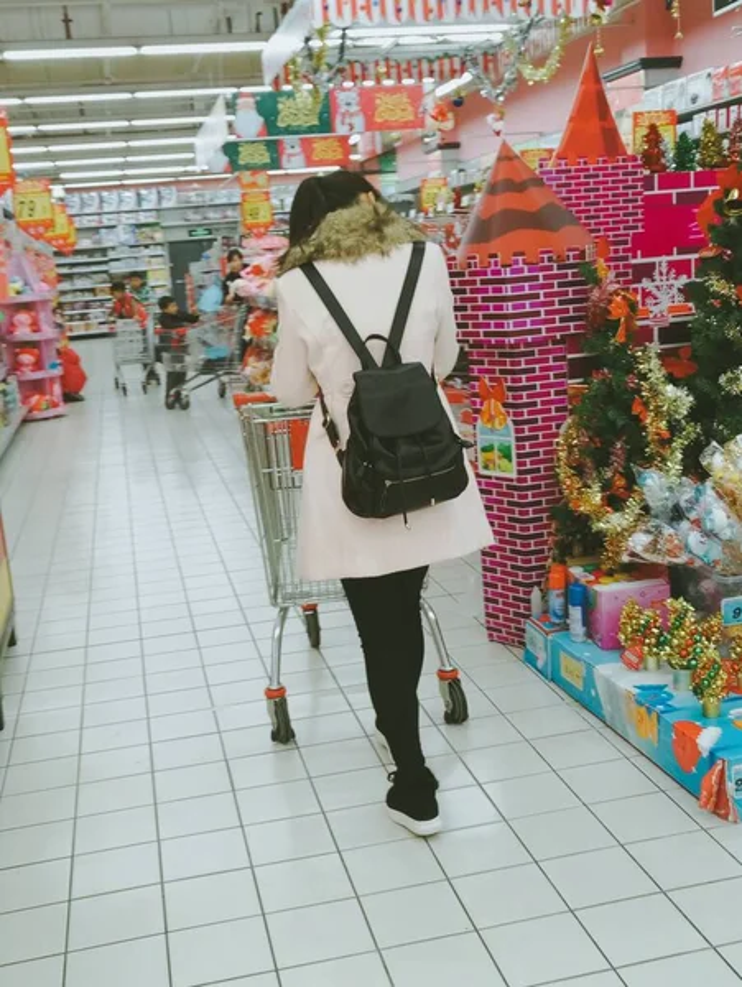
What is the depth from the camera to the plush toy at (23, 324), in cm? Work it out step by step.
Edge pixels: (10, 323), (39, 323)
Real size across the view ≈ 31.8 cm
Size in the image = 39 - 10 = 29 px
Focal length ≈ 1080 px
Distance = focal length * real size / size in the image = 1080 * 31.8 / 29 = 1184.3 cm
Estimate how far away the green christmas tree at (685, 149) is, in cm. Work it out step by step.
Edge pixels: (685, 132), (681, 171)
Real size across the view ≈ 18.1 cm
Size in the image = sqrt((685 - 681)^2 + (171 - 132)^2) = 39 px
Distance = focal length * real size / size in the image = 1080 * 18.1 / 39 = 501.2 cm
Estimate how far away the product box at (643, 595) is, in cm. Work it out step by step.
Edge pixels: (588, 595), (670, 595)
Real size across the view ≈ 27.8 cm
Size in the image = 670 - 588 = 82 px
Distance = focal length * real size / size in the image = 1080 * 27.8 / 82 = 366.1 cm
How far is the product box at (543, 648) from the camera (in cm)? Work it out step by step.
Edge pixels: (548, 619), (536, 671)
Real size across the view ≈ 19.4 cm
Size in the image = sqrt((548 - 536)^2 + (671 - 619)^2) = 53 px
Distance = focal length * real size / size in the image = 1080 * 19.4 / 53 = 395.3 cm
